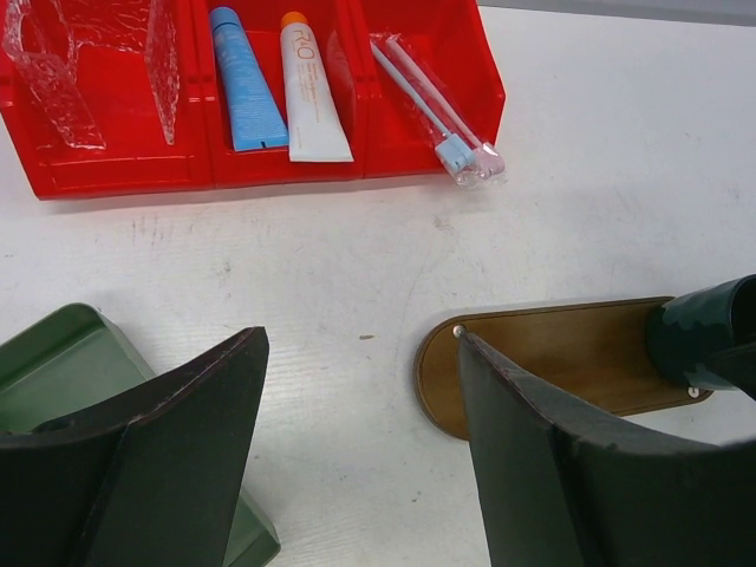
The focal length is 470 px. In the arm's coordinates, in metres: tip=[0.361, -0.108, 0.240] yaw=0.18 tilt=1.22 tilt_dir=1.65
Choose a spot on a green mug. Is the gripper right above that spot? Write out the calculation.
Green mug: pixel (704, 325)
Where the gripper would land: (294, 399)
Error right in the image ≈ 0.304 m
Error up in the image ≈ 0.057 m
Image right, in the arm's axes = (cos(yaw), sin(yaw)) = (cos(0.18), sin(0.18)) = (0.984, 0.179)
Image up, in the arm's axes = (-sin(yaw), cos(yaw)) = (-0.179, 0.984)
Move = error right × image right + error up × image up = 0.304 × (0.984, 0.179) + 0.057 × (-0.179, 0.984) = (0.289, 0.111) m
New position = tip + move = (0.361, -0.108) + (0.289, 0.111) = (0.650, 0.003) m
Length of the move = √(0.289² + 0.111²) = 0.310 m
Lined up (within 0.02 m)? 0.310 ≥ 0.02, so no
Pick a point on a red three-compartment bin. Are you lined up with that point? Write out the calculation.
Red three-compartment bin: pixel (137, 162)
Where the gripper would land: (294, 399)
Error right in the image ≈ -0.126 m
Error up in the image ≈ 0.158 m
Image right, in the arm's axes = (cos(yaw), sin(yaw)) = (cos(0.18), sin(0.18)) = (0.984, 0.179)
Image up, in the arm's axes = (-sin(yaw), cos(yaw)) = (-0.179, 0.984)
Move = error right × image right + error up × image up = -0.126 × (0.984, 0.179) + 0.158 × (-0.179, 0.984) = (-0.152, 0.133) m
New position = tip + move = (0.361, -0.108) + (-0.152, 0.133) = (0.209, 0.025) m
Length of the move = √((-0.152)² + 0.133²) = 0.202 m
Lined up (within 0.02 m)? 0.202 ≥ 0.02, so no
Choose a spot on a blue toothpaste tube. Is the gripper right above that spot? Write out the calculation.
Blue toothpaste tube: pixel (258, 129)
Where the gripper would land: (294, 399)
Error right in the image ≈ -0.045 m
Error up in the image ≈ 0.198 m
Image right, in the arm's axes = (cos(yaw), sin(yaw)) = (cos(0.18), sin(0.18)) = (0.984, 0.179)
Image up, in the arm's axes = (-sin(yaw), cos(yaw)) = (-0.179, 0.984)
Move = error right × image right + error up × image up = -0.045 × (0.984, 0.179) + 0.198 × (-0.179, 0.984) = (-0.080, 0.187) m
New position = tip + move = (0.361, -0.108) + (-0.080, 0.187) = (0.281, 0.079) m
Length of the move = √((-0.080)² + 0.187²) = 0.203 m
Lined up (within 0.02 m)? 0.203 ≥ 0.02, so no
